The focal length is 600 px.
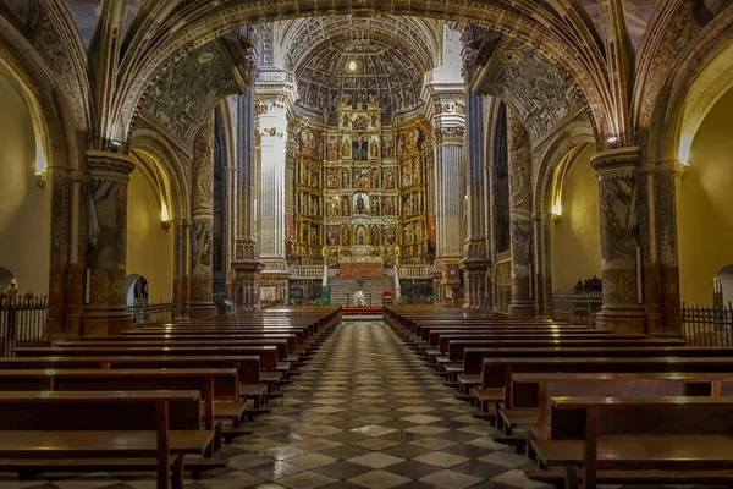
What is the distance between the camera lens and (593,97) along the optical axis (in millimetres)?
11422

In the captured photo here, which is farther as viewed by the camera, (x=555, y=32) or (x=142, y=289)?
(x=142, y=289)

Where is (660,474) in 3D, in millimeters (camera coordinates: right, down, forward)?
(1459, 1144, 3004)

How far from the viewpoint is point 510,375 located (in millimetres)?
4672

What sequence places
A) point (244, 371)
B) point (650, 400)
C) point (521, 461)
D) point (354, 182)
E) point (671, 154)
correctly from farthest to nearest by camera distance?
1. point (354, 182)
2. point (671, 154)
3. point (244, 371)
4. point (521, 461)
5. point (650, 400)

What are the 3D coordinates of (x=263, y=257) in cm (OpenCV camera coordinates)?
(-544, 68, 3189)

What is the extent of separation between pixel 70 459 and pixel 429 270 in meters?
34.1

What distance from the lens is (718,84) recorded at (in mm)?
10250

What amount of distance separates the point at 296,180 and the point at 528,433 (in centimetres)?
3670

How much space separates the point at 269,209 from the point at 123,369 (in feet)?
92.9

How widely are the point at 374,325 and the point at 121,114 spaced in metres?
12.9

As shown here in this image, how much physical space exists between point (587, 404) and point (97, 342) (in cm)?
574

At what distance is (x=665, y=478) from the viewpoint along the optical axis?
2.96 metres

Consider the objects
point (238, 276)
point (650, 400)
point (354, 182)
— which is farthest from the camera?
point (354, 182)

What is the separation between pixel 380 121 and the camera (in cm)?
4169

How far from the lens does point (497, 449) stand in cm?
461

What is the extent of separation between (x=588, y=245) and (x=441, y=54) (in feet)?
63.4

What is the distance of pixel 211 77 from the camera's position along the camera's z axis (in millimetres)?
15414

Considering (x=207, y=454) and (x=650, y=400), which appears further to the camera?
(x=207, y=454)

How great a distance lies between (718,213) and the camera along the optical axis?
39.9ft

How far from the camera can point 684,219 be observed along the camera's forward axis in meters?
12.0

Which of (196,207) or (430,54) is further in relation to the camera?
(430,54)

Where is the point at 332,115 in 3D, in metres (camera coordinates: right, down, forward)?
(-2.35, -9.00, 42.25)
